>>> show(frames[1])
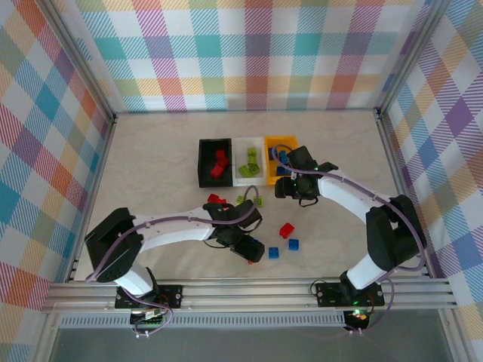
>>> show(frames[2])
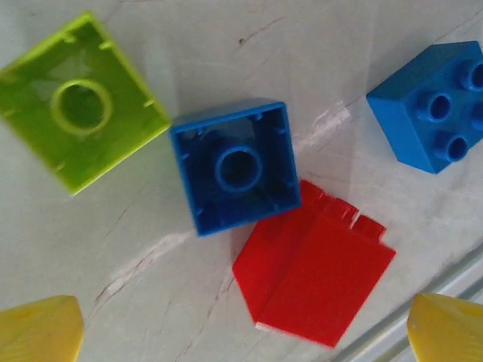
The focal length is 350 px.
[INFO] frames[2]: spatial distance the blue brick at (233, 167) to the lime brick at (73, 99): 4.7 cm.
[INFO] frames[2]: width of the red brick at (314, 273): 4.2 cm.
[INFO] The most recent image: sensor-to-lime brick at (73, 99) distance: 8.7 cm.
